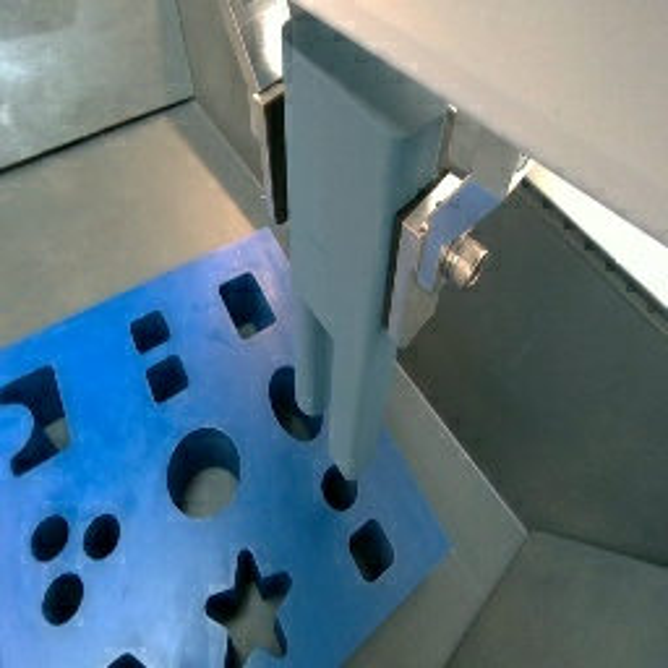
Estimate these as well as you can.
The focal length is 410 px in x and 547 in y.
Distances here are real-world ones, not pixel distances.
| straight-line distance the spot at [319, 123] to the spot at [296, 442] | 17.5 cm |
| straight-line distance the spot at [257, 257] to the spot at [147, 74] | 26.4 cm |
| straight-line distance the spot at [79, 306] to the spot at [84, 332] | 8.1 cm |
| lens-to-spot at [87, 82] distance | 42.9 cm |
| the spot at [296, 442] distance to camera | 26.2 cm |
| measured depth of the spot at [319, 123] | 11.8 cm |
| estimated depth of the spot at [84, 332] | 27.6 cm |
